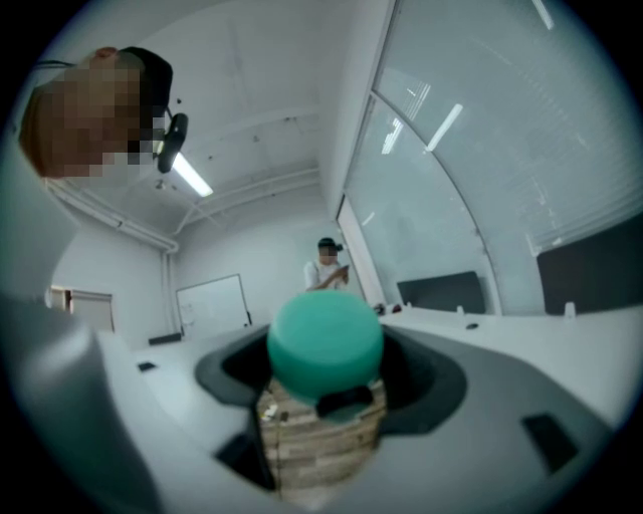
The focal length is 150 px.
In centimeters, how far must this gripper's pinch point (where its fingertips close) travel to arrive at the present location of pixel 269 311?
302.3

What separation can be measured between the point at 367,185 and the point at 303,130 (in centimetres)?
182.3

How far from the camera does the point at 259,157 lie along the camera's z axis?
7.978 feet

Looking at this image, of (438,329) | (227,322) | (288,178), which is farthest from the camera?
(288,178)

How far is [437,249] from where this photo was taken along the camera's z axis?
81.4cm

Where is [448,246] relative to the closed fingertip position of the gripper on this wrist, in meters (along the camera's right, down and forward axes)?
(0.721, -0.085, 0.616)

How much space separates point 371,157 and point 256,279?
2812mm

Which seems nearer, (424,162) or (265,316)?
(424,162)

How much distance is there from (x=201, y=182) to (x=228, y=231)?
1550mm

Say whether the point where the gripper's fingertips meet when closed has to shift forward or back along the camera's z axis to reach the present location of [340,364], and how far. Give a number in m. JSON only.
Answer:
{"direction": "back", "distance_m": 0.054}

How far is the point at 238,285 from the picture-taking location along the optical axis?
207.3 cm

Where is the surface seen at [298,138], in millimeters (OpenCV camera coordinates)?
(-461, -2068, 2327)

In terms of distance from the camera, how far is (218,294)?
1.997 meters

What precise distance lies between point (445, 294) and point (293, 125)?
300.2 cm

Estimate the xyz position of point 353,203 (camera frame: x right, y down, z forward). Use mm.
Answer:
(378, -642, 1906)

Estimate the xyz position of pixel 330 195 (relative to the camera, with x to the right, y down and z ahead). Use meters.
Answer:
(0.111, -1.110, 2.827)

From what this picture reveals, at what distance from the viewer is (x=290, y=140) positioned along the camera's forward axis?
231.2 cm

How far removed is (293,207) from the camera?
326.6 cm

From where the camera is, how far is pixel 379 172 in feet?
3.826

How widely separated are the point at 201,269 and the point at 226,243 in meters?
0.846

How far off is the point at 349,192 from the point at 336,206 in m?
0.711

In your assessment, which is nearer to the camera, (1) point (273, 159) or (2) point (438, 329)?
(2) point (438, 329)

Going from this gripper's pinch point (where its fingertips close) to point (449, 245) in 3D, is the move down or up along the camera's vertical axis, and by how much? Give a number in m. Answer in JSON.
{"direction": "up", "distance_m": 0.091}

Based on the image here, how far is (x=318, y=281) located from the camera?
1.508 metres

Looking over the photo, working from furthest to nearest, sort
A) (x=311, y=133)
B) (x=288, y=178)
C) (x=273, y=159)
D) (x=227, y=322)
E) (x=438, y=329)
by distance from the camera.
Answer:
(x=288, y=178)
(x=273, y=159)
(x=311, y=133)
(x=227, y=322)
(x=438, y=329)

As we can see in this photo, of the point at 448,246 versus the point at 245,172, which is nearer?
the point at 448,246

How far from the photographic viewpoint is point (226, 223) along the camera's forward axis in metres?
3.112
